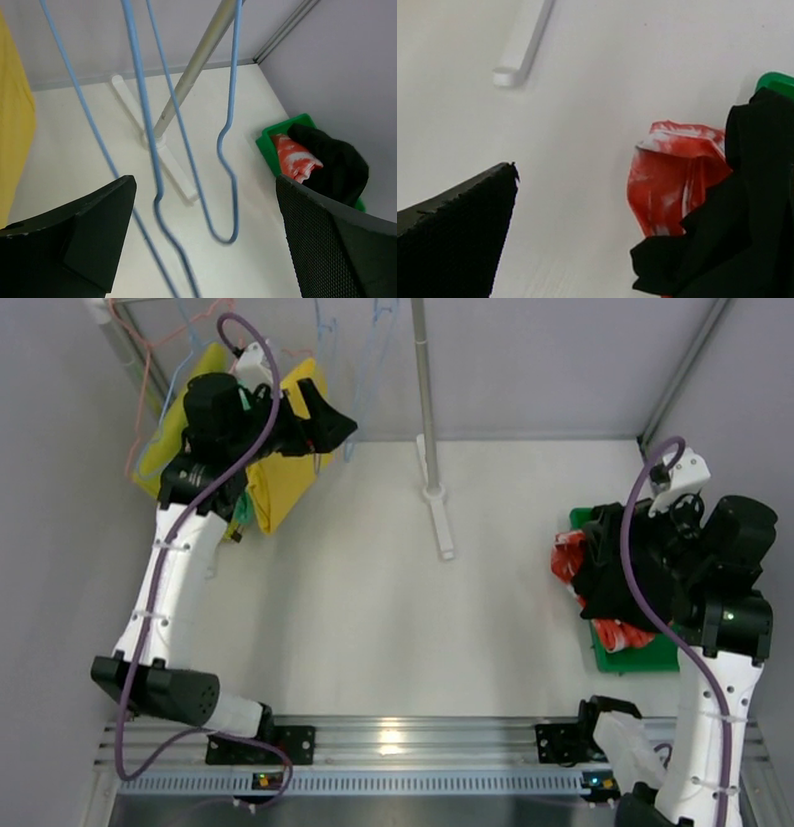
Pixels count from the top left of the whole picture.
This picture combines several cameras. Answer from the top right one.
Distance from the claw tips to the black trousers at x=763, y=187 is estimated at 11.4 centimetres.
